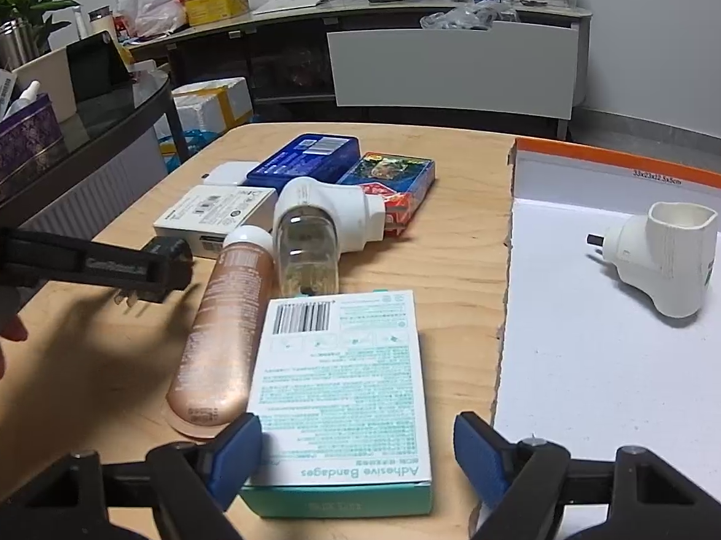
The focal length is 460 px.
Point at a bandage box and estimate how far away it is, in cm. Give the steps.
Location: (340, 392)
Opposite edges: (250, 397), (424, 397)
Span in the image = 424 − 250 = 174 px
Actual span ≈ 7.0 cm
Depth = focal length × actual span ÷ span in the image = 460 × 7.0 ÷ 174 = 18.5 cm
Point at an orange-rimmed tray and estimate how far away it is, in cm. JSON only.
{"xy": [632, 171], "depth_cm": 27.8}
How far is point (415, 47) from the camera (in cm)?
95.9
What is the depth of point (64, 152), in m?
0.399
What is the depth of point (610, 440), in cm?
17.7
